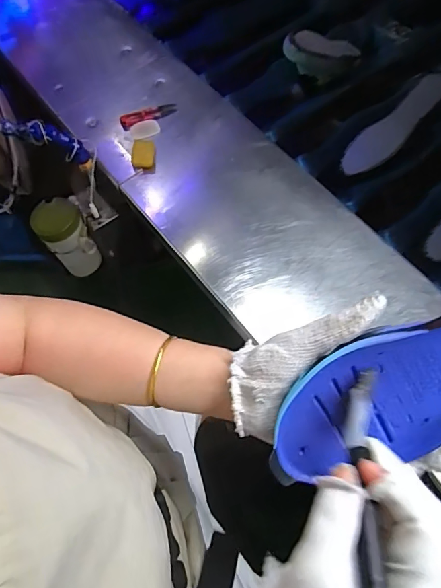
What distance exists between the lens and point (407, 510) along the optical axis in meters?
0.215

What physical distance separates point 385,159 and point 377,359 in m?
0.516

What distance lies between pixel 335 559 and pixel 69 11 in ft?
3.346

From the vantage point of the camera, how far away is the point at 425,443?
284 mm

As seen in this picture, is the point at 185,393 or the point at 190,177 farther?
the point at 190,177

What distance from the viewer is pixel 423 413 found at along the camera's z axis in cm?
28.5

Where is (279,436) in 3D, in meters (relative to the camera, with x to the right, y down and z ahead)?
(0.043, 0.106, 0.310)

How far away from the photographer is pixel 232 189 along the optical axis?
667 millimetres

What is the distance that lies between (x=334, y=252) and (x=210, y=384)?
13.56 inches

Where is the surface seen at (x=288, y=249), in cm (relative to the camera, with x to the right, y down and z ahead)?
(9.6, -6.2, 60.7)

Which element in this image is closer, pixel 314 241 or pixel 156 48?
pixel 314 241

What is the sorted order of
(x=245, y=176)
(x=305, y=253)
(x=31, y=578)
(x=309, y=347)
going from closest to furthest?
(x=31, y=578) → (x=309, y=347) → (x=305, y=253) → (x=245, y=176)

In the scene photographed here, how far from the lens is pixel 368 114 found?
748 mm

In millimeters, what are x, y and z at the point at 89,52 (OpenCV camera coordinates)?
(-245, -451, 821)

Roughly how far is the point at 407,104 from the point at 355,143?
9.3 centimetres

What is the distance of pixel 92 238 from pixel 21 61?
0.426 meters

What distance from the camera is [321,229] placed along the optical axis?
623 millimetres

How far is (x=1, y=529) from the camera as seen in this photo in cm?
16.7

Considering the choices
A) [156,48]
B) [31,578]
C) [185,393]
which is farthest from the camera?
[156,48]

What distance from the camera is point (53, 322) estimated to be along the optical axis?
0.346 metres

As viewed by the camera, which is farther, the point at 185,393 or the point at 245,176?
the point at 245,176

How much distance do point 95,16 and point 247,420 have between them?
881 millimetres

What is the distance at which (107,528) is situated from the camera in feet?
0.712
